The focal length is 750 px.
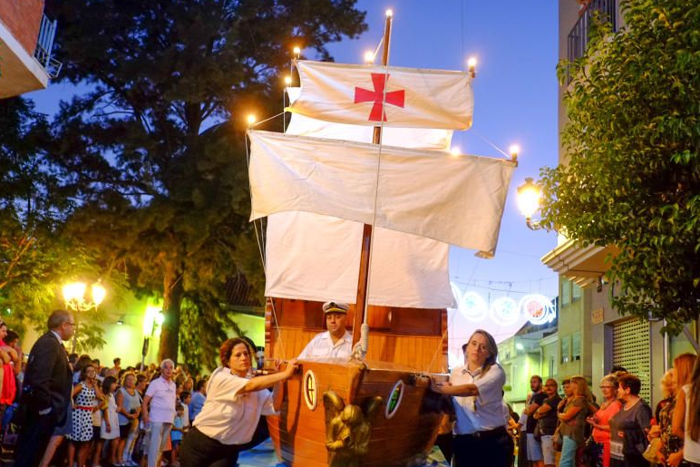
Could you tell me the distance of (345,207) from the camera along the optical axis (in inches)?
411

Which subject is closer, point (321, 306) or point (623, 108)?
point (623, 108)

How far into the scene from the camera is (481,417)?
6510mm

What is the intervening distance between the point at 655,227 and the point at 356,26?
2273 cm

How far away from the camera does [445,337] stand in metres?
12.8

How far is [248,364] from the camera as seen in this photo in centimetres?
642

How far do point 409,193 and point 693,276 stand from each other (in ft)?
13.2

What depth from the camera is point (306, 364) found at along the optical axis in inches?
263

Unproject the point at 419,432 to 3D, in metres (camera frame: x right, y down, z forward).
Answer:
(0.67, 1.93, 7.27)

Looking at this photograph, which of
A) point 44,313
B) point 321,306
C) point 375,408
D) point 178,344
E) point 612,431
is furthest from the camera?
point 178,344

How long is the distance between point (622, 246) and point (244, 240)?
60.1ft

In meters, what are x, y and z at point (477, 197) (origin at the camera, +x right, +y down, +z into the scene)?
(1.82, -0.52, 10.86)

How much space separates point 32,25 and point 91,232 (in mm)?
10977

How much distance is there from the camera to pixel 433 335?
527 inches

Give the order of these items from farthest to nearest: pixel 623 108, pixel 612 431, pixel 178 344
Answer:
pixel 178 344 → pixel 612 431 → pixel 623 108

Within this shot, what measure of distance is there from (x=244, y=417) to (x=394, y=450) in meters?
1.43

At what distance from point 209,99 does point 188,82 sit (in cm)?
162

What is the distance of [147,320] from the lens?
80.4ft

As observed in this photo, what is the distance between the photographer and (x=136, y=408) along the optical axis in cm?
1425

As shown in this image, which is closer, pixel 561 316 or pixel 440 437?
pixel 440 437

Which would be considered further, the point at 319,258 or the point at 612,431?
the point at 319,258

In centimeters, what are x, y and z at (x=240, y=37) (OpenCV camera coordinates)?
(-385, -688, 2661)

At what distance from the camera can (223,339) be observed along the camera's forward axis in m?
28.3
